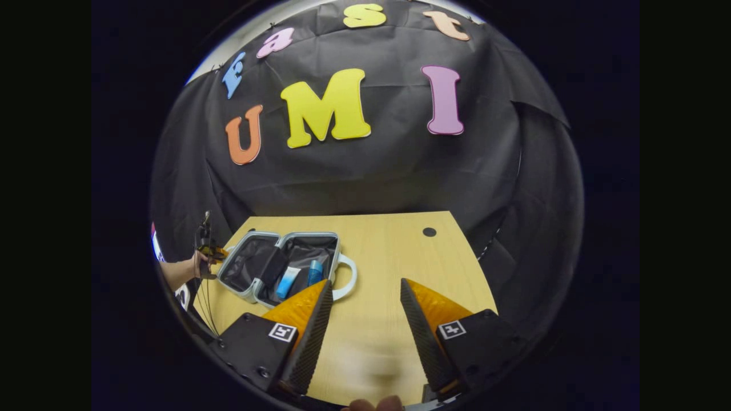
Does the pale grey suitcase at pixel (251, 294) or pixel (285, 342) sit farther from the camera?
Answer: The pale grey suitcase at pixel (251, 294).
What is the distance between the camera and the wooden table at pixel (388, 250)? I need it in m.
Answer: 0.662 m.
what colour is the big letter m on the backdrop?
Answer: bright yellow
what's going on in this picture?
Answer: a fisheye view shows a gripper over a table with an open small case holding a couple of blue items, with colourful letters on a dark cloth behind it and someone's arm at the left.
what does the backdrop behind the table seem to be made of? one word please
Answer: fabric
